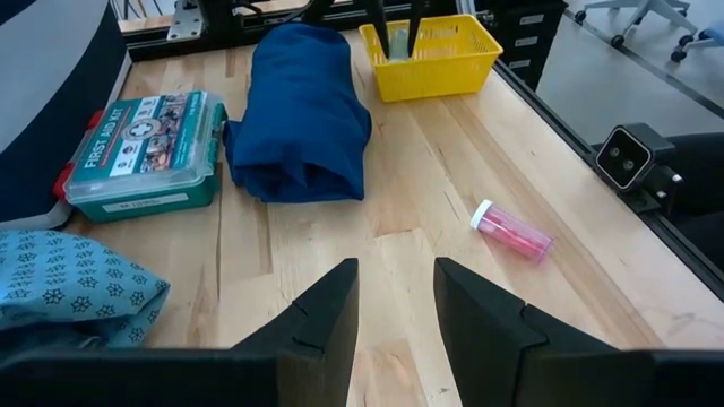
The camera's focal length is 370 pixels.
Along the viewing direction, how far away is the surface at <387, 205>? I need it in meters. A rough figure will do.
0.34 meters
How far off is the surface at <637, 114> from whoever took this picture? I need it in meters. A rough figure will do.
1.75 meters
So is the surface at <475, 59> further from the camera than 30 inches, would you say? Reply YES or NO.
NO
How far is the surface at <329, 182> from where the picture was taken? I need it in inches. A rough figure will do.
13 inches
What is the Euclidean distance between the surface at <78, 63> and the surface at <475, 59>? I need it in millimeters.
421 millimeters
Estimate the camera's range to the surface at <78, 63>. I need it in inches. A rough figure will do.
15 inches
